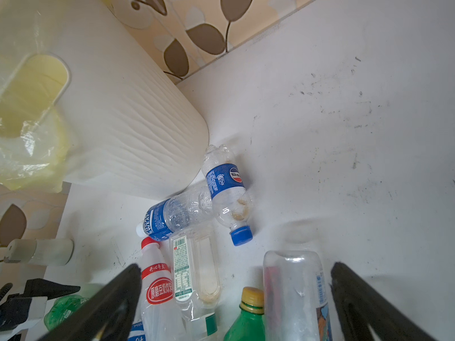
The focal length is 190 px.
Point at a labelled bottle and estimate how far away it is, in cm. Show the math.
Position in the image: (183, 211)
Opposite edges: (170, 198), (184, 227)
Span in pixels = √((184 − 170)² + (227 − 198)²) = 32 px
Real span ≈ 5.3 cm
Distance from the camera = focal length × real span ÷ span in pixels = 190 × 5.3 ÷ 32 = 31.5 cm
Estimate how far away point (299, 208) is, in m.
0.284
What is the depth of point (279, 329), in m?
0.199
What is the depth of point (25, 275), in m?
0.582
